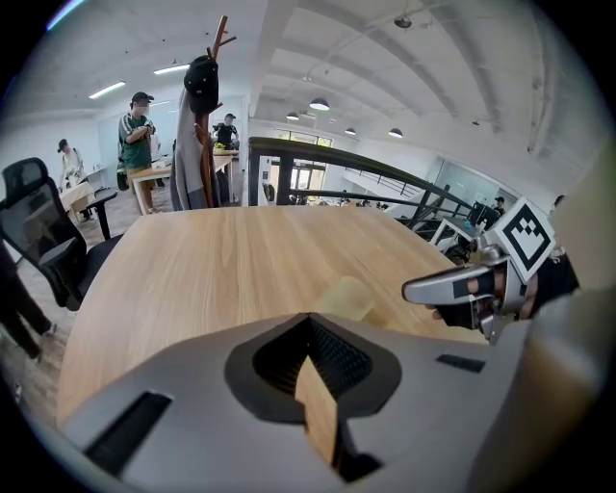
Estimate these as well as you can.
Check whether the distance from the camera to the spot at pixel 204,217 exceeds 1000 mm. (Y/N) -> N
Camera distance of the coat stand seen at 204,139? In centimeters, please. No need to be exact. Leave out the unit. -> 56
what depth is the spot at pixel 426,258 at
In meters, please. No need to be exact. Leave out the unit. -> 0.46
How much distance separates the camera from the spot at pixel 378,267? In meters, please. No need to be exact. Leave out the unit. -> 0.38
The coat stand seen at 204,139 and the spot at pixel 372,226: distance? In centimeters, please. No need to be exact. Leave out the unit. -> 94
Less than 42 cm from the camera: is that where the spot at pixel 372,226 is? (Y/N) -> N
